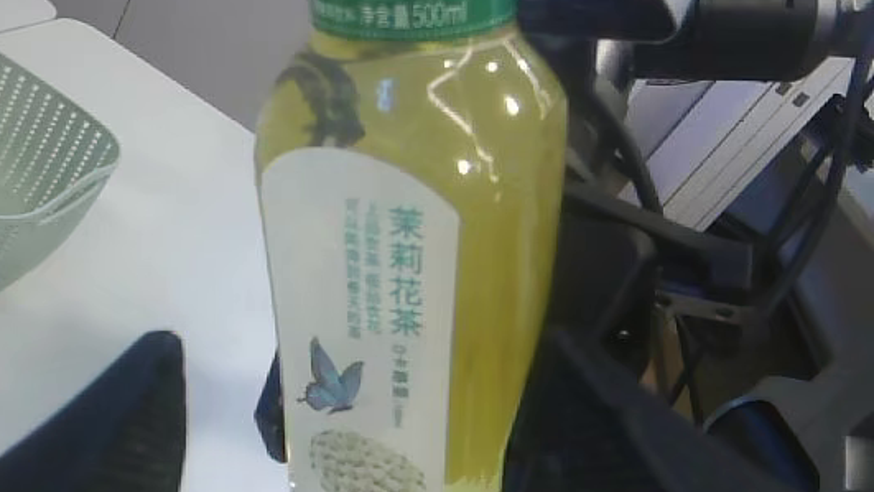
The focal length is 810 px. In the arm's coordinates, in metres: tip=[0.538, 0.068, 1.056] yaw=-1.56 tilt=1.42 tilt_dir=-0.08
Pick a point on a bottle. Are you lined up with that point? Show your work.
Bottle: at (397, 298)
Spot straight below the gripper: below the image
Error right in the image ≈ 0.020 m
Error up in the image ≈ 0.050 m
Image right, in the arm's axes = (cos(yaw), sin(yaw)) = (cos(-1.56), sin(-1.56)) = (0.011, -1.000)
Image up, in the arm's axes = (-sin(yaw), cos(yaw)) = (1.000, 0.011)
Move = error right × image right + error up × image up = 0.020 × (0.011, -1.000) + 0.050 × (1.000, 0.011) = (0.050, -0.019) m
Goal = tip + move = (0.538, 0.068) + (0.050, -0.019) = (0.588, 0.049) m
Length of the move = √(0.050² + (-0.019)²) = 0.053 m
Lined up (within 0.02 m)? 0.053 ≥ 0.02, so no
